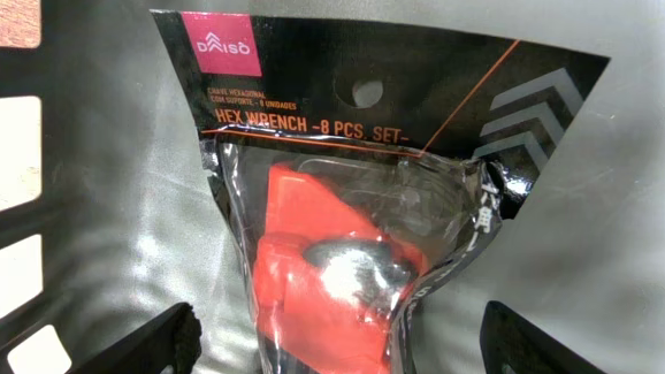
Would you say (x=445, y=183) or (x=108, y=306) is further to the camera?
(x=108, y=306)

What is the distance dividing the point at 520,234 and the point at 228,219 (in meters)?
0.075

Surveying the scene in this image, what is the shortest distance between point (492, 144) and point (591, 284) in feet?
0.178

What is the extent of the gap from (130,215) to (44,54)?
0.047 m

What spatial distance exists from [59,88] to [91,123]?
1.2 centimetres

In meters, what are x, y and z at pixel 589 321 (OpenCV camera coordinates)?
(0.071, 0.037, 0.100)

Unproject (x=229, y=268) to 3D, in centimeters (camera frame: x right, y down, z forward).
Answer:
(-3.1, 2.5, 11.4)

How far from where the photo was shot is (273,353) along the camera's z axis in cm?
9.5

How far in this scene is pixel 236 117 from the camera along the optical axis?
3.41 inches

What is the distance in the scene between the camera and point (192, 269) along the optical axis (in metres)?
0.116

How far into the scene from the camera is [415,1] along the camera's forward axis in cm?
8.0

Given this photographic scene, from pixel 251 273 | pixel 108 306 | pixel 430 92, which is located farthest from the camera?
pixel 108 306

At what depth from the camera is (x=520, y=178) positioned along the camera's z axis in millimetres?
78

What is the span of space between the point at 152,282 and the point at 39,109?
0.060m

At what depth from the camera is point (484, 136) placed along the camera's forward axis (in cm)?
7.4

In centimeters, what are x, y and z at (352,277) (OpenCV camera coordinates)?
(0.5, 2.1, 8.6)

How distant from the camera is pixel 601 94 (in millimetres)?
81

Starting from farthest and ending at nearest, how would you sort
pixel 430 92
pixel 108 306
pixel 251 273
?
pixel 108 306 > pixel 251 273 > pixel 430 92

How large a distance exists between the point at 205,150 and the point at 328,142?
0.031m

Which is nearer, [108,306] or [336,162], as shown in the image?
[336,162]

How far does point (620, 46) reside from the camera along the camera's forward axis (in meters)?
0.077

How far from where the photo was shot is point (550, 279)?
97 mm

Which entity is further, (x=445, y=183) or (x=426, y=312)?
(x=426, y=312)
